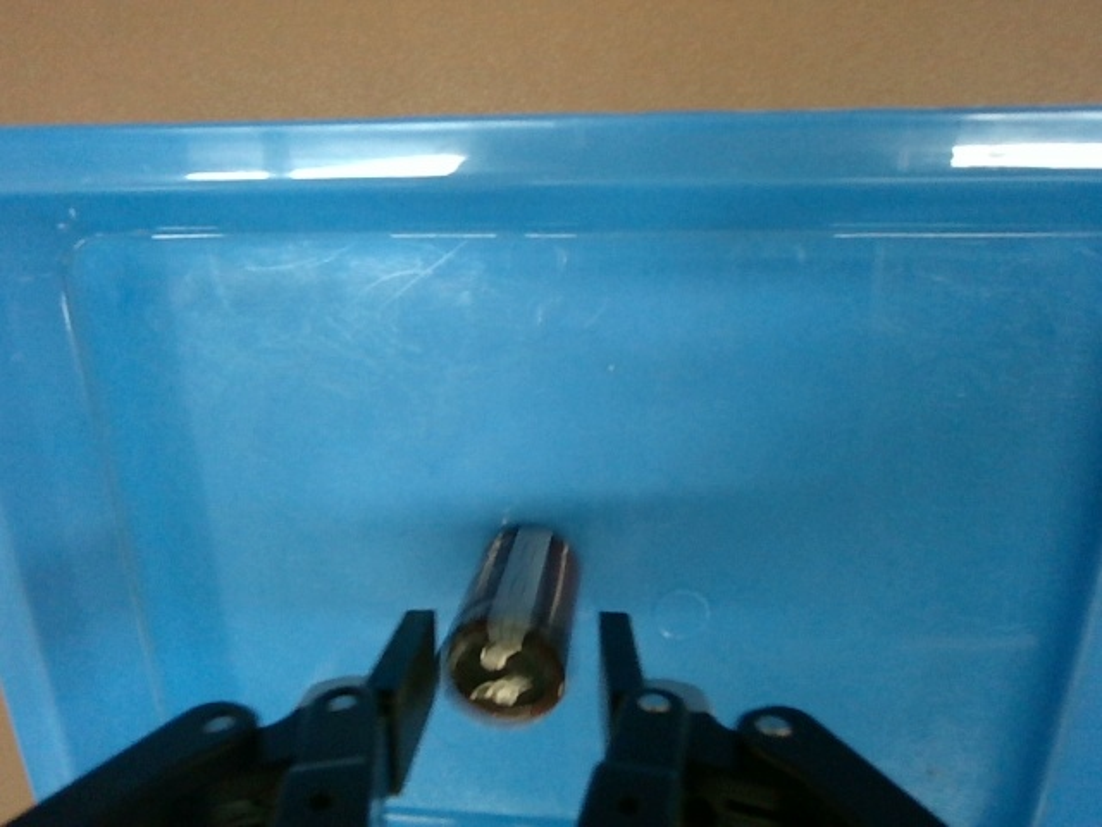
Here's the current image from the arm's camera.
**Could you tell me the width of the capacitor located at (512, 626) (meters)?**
The capacitor located at (512, 626) is roughly 0.026 m across.

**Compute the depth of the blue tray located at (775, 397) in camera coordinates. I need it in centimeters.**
The z-distance from the camera to the blue tray located at (775, 397) is 17.5 cm.

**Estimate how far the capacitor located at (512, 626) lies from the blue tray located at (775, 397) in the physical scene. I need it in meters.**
The blue tray located at (775, 397) and the capacitor located at (512, 626) are 0.089 m apart.

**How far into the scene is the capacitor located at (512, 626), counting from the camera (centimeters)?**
In camera coordinates, the capacitor located at (512, 626) has a depth of 14.8 cm.

